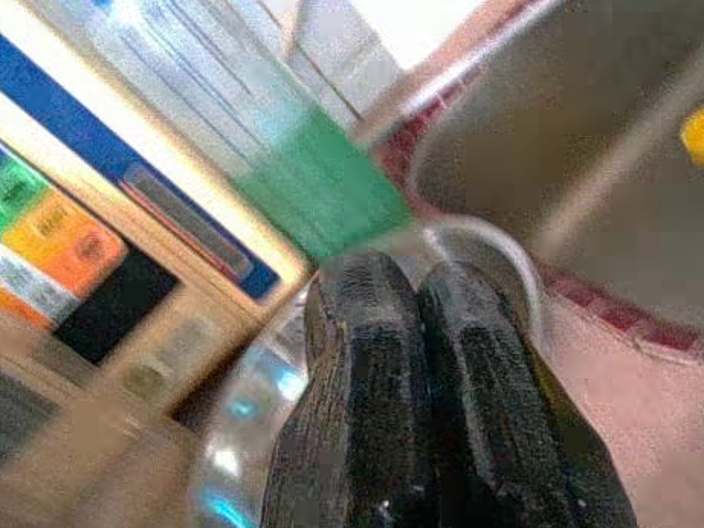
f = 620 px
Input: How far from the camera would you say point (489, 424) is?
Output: 6.3 cm
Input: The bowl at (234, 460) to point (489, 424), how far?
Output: 21.0 cm
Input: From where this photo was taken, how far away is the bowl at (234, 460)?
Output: 25.4 cm
